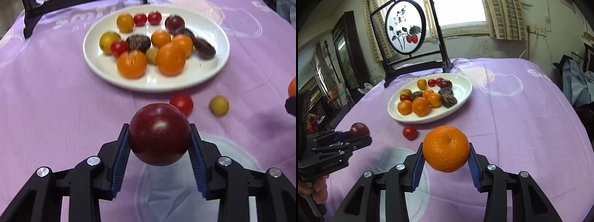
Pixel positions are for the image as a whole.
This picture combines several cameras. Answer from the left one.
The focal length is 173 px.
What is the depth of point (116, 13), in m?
0.35
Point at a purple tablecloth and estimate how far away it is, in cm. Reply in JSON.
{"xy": [49, 104], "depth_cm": 22.7}
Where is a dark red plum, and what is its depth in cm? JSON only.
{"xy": [160, 134], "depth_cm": 9.7}
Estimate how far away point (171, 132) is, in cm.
9.8
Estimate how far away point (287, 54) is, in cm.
31.3
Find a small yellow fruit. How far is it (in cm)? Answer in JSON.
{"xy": [219, 105], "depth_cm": 21.2}
